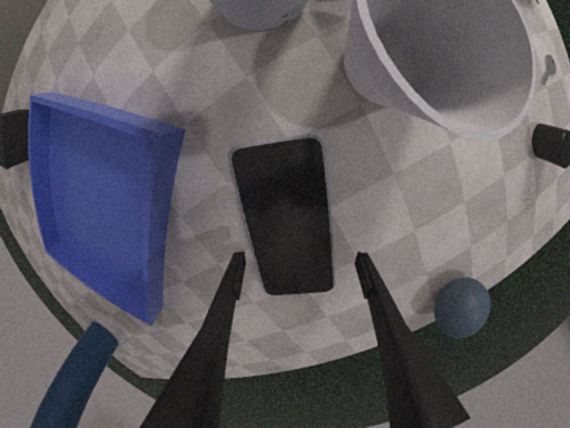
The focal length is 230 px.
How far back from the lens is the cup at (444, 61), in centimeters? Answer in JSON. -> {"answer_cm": 9}
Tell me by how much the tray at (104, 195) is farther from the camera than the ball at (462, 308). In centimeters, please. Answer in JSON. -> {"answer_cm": 3}
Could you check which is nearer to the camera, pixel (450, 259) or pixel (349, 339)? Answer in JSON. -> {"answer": "pixel (450, 259)"}
